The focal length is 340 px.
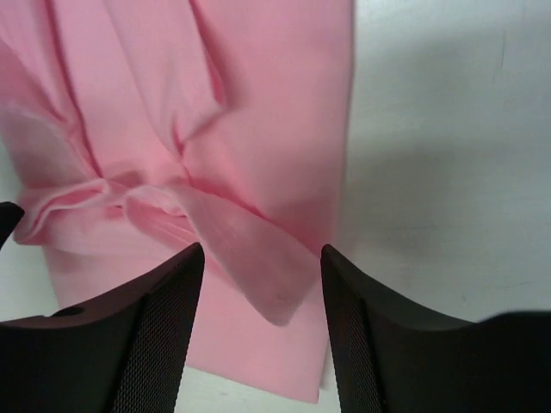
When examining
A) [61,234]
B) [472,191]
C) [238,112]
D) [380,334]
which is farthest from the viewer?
[61,234]

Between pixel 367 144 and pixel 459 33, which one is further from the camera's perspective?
pixel 367 144

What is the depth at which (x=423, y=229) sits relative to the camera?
178mm

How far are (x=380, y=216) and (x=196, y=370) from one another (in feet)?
0.800

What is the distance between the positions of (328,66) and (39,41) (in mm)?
175

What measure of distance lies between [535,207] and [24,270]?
446 mm

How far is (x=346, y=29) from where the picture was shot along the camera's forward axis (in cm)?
14.8

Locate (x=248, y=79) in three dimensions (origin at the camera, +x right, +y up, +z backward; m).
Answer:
(-0.014, 0.068, -0.173)

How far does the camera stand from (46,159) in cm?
24.2

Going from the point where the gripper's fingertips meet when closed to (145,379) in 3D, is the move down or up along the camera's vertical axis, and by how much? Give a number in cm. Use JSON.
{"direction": "down", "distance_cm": 2.5}

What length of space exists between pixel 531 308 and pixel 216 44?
0.701ft

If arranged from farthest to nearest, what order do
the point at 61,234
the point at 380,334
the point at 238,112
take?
the point at 61,234
the point at 238,112
the point at 380,334

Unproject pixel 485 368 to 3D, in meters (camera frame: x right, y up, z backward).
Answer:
(0.025, -0.018, -0.039)

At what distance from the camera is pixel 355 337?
0.086 meters

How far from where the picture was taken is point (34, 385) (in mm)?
50

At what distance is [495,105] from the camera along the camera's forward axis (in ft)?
0.462

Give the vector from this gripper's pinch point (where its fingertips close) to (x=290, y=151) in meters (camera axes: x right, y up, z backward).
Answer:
(0.014, 0.049, -0.034)

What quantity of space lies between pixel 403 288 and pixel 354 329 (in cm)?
12.6

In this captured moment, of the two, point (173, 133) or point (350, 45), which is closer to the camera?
point (350, 45)

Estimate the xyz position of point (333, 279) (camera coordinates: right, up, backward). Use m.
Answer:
(0.020, -0.023, -0.116)

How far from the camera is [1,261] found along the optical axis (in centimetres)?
37.1

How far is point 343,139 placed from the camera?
0.171 metres

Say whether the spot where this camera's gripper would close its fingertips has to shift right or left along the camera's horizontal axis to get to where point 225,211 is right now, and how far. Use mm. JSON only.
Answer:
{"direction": "left", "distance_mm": 24}

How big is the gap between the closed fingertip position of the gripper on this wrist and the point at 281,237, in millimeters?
54

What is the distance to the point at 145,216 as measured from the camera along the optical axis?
21.7cm

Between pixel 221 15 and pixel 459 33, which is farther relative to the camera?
pixel 221 15

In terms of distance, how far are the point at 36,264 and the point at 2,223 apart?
14.1 centimetres
